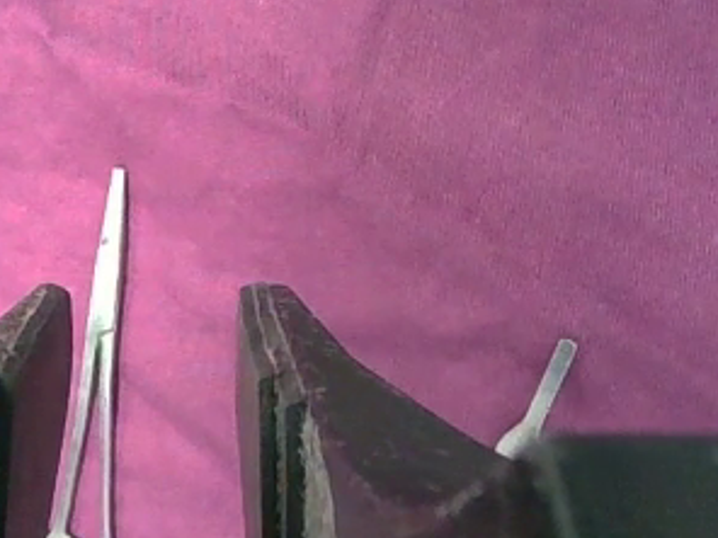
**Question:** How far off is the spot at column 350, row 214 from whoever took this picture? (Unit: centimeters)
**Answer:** 21.7 cm.

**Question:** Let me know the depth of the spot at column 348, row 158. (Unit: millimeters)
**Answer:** 213 mm.

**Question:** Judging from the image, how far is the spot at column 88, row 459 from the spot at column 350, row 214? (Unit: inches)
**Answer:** 4.2 in.

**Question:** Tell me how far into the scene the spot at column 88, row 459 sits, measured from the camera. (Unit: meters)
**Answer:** 0.259 m.

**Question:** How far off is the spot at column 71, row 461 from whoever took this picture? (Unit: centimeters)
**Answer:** 25.6 cm.

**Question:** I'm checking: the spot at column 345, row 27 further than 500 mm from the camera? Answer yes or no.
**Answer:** No.

